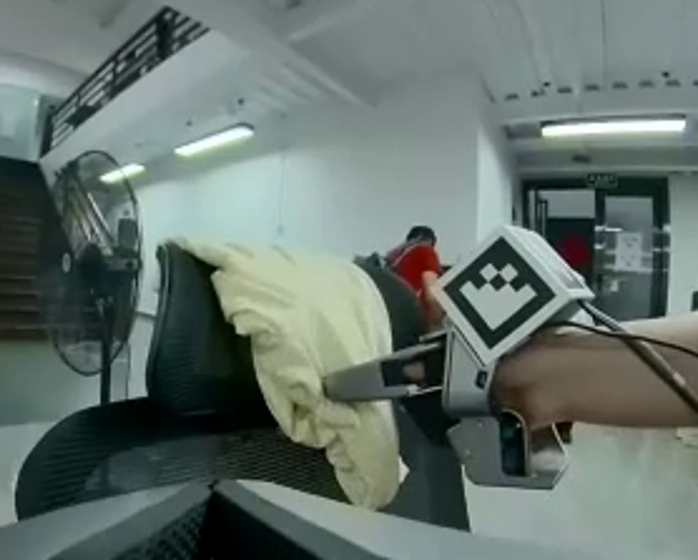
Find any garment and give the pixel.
(305, 362)
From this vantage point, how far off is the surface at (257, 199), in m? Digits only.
4.00
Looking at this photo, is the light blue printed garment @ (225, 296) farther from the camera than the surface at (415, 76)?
Not in frame
